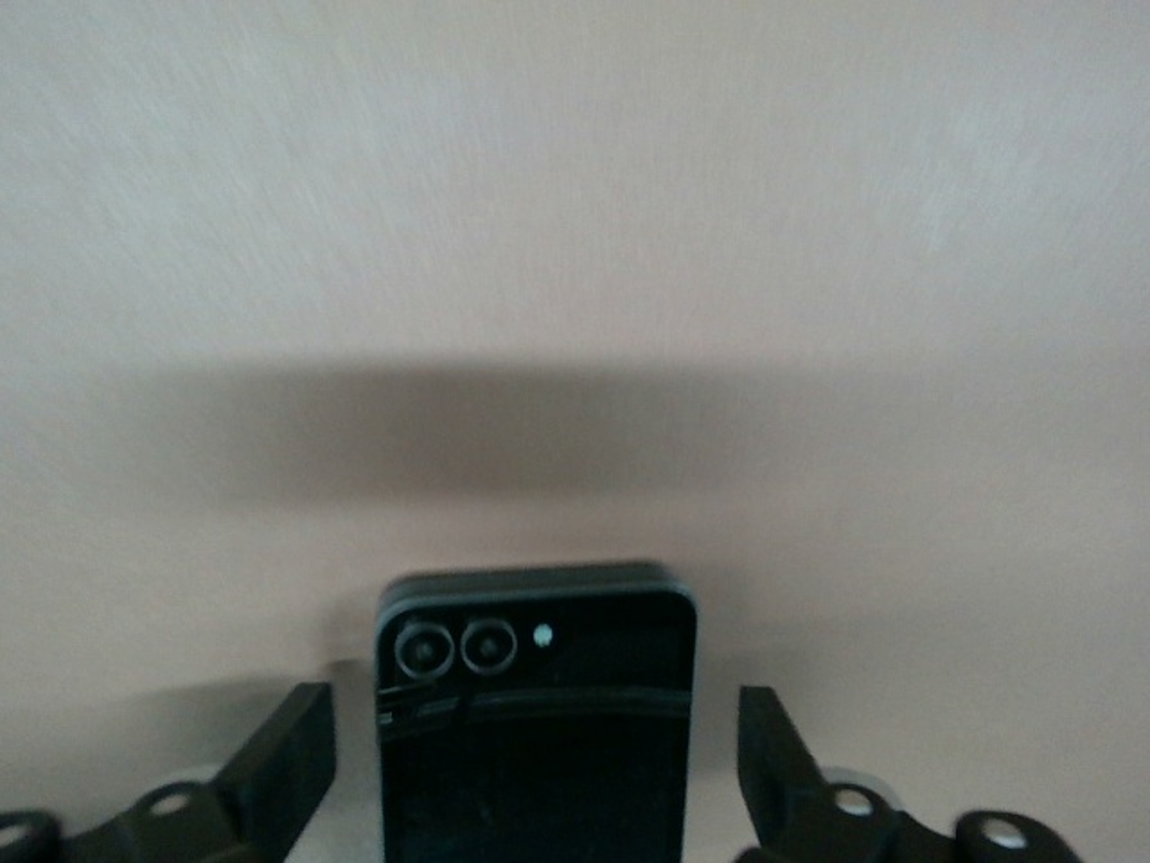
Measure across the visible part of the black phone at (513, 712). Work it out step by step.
Actual size ≈ 7.0 cm
Endpoints: (378, 712), (689, 712)
Apparent size = 689 - 378 = 311 px
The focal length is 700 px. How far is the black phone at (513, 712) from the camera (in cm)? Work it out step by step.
Distance = focal length · actual size / apparent size = 700 · 7.0 / 311 = 15.8 cm
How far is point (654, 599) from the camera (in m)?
0.154
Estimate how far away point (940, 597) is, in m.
0.194
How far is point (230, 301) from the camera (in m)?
0.138
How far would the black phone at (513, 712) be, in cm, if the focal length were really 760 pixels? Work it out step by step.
Distance = focal length · actual size / apparent size = 760 · 7.0 / 311 = 17.1 cm
